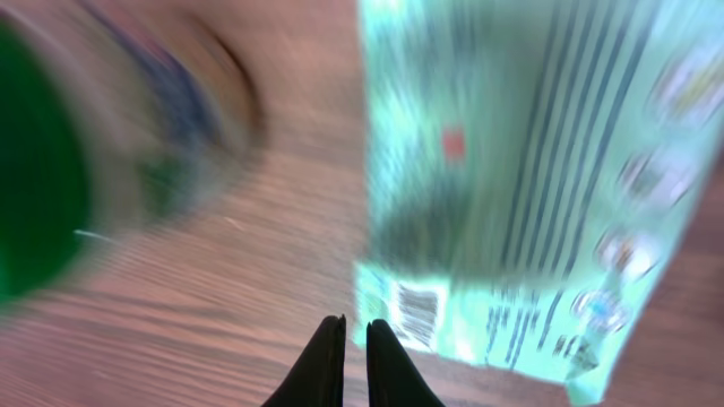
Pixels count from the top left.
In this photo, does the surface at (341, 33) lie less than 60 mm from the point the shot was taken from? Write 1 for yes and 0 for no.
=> 0
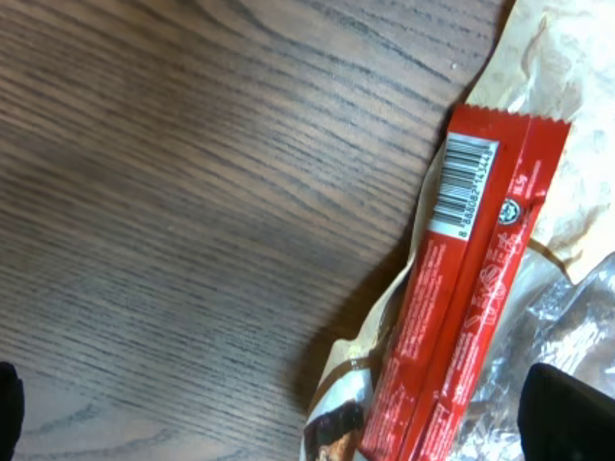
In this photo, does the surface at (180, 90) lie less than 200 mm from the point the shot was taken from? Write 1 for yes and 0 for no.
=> 1
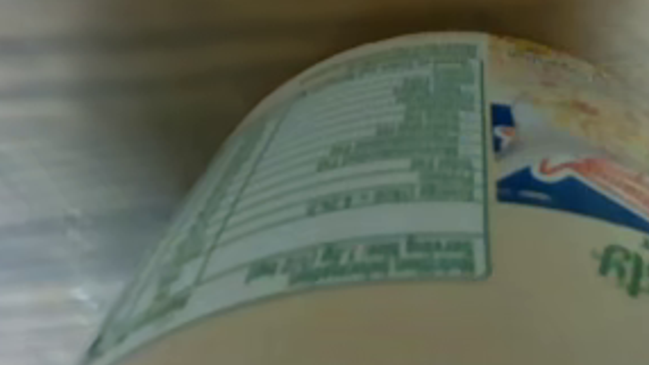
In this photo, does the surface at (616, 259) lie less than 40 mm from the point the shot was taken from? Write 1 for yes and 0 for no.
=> 0
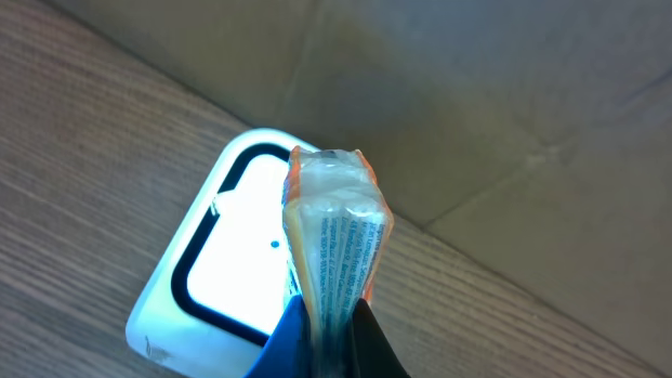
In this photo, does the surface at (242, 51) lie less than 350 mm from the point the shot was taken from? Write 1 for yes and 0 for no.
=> 1
